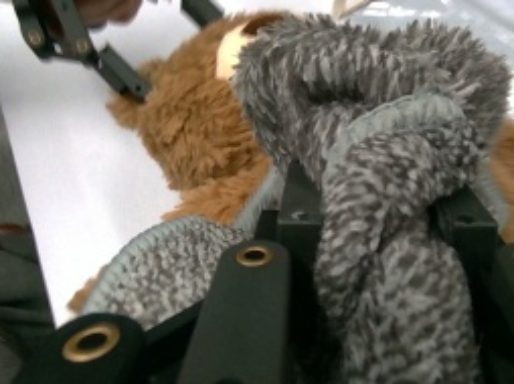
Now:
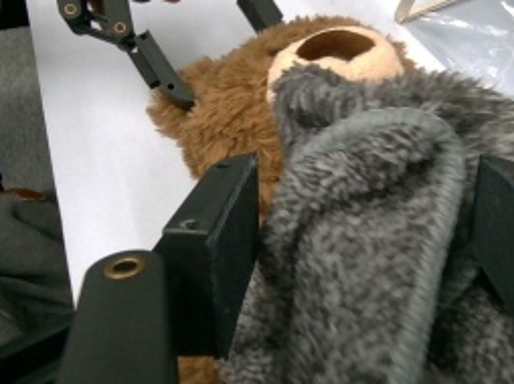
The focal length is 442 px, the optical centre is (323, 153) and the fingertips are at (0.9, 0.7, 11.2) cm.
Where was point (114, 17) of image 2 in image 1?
[74, 37]
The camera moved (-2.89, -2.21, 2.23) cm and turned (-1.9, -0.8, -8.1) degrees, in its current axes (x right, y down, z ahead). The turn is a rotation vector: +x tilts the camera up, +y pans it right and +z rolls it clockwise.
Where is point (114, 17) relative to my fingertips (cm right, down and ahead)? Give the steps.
Same point in image 1: (74, 37)
Lens distortion: small
Corrected for the turn = (74, 37) rotated by (1.9, 0.8, 8.1) degrees = (99, -12)
Shift in y = -12 - 17 = -29 px
Pixels from centre = -12 - 153 = -165 px
Depth = (focal length · move down - pixels from centre · move ahead) / shift = (442 · (-2.21) - (-165) · 2.23) / (-29) = (-976.82 - (-367.95)) / (-29) = -608.87 / (-29) = 21.0 cm
Right of the camera = (x - centre x) · depth / focal length = (114 - 323) · 21.0 / 442 = -9.9 cm
Down from the camera = (y - centre y) · depth / focal length = (17 - 153) · 21.0 / 442 = -6.5 cm
Offset = (right, down, depth) - fingertips = (-9.9, -6.5, 21.0) - (0.9, 0.7, 11.2) = (-10.8, -7.2, 9.8) cm
Between the fingers? no
